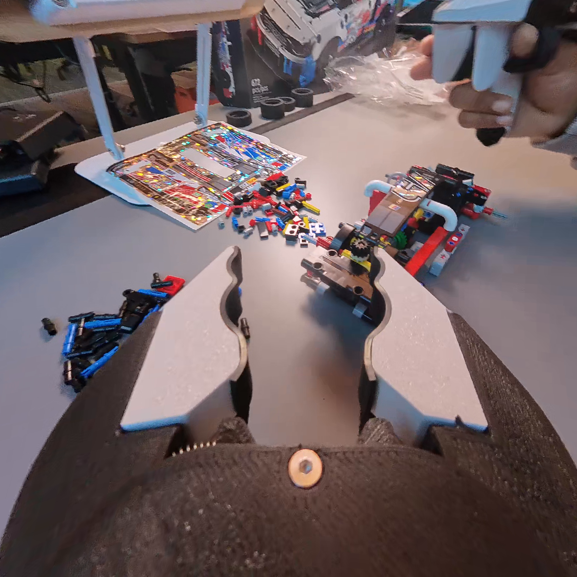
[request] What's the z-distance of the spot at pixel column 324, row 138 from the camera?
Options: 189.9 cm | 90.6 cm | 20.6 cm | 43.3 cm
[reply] 43.3 cm
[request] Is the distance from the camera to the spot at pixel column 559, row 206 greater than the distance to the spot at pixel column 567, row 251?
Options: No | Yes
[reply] Yes
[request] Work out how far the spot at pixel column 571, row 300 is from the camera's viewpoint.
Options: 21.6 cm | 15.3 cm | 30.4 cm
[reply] 21.6 cm
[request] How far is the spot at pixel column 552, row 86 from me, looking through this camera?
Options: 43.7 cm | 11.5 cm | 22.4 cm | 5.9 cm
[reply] 22.4 cm
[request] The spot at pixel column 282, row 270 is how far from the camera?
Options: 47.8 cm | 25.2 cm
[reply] 25.2 cm
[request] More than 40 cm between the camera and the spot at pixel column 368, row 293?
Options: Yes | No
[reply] No
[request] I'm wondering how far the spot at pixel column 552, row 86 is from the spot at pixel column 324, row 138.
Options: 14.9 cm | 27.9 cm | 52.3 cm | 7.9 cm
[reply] 27.9 cm
